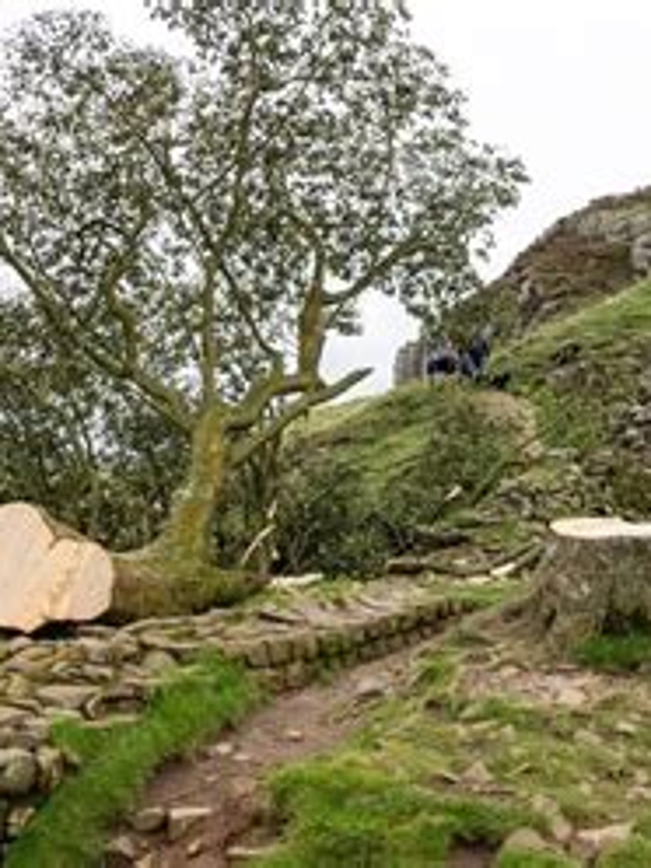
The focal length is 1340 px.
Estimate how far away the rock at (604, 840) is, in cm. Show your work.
Edges: (576, 842), (633, 831)
Real span ≈ 35.0 cm
Apparent span = √((633 - 576)² + (842 - 831)²) = 58 px
Distance = focal length × real span / apparent span = 1340 × 35.0 / 58 = 808.6 cm
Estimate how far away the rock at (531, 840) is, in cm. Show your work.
Edges: (498, 849), (555, 845)
Real span ≈ 33.4 cm
Apparent span = √((555 - 498)² + (849 - 845)²) = 57 px
Distance = focal length × real span / apparent span = 1340 × 33.4 / 57 = 785.2 cm
